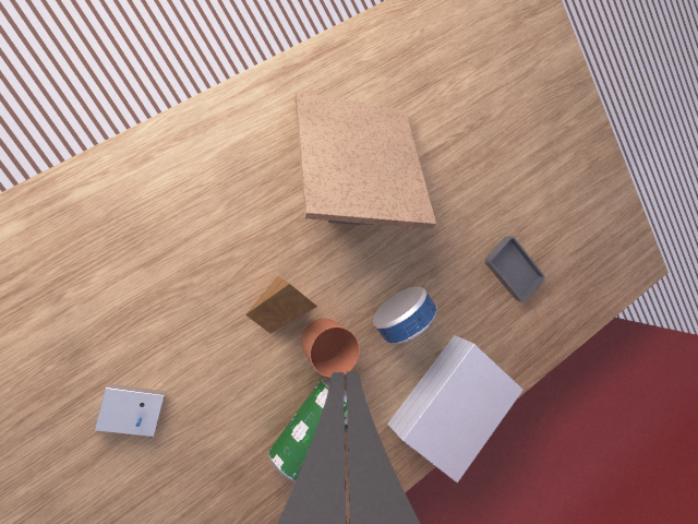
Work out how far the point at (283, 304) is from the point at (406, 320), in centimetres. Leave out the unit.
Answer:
15.5
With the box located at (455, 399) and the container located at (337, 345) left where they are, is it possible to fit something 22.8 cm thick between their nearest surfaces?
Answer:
no
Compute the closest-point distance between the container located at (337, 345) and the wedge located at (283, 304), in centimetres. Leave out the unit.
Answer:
3.1
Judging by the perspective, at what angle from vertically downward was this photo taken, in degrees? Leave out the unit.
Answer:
18
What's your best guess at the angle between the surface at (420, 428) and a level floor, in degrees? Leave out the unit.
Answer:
1
